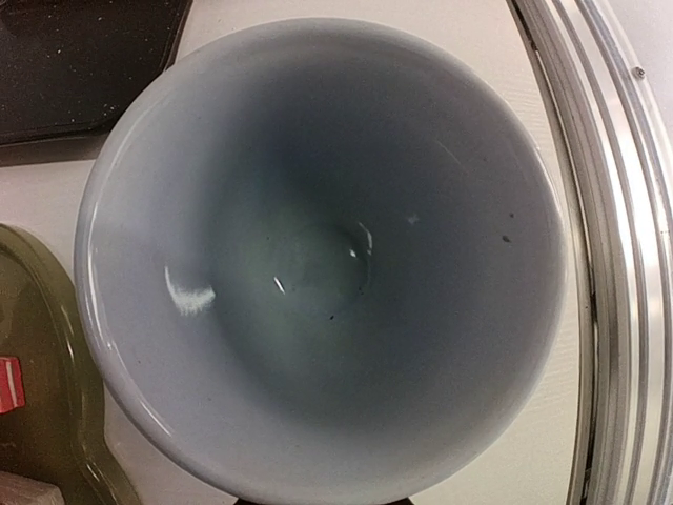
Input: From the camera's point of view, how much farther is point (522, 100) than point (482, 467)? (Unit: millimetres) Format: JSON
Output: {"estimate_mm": 33}
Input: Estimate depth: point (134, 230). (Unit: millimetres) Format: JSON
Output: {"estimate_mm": 61}
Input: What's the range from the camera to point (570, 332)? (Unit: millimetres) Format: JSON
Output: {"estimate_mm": 159}
